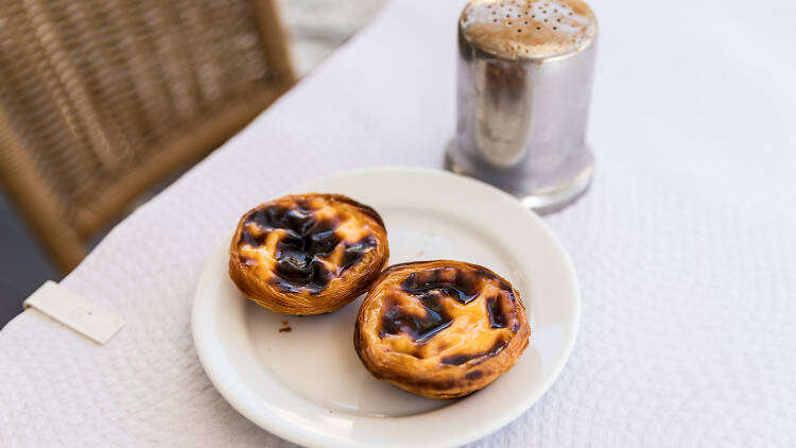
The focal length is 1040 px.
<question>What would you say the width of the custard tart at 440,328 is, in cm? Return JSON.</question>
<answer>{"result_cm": 7.1}</answer>
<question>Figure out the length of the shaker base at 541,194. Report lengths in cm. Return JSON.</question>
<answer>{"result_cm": 7.2}</answer>
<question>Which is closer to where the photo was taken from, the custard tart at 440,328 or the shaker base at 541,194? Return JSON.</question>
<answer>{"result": "custard tart"}</answer>
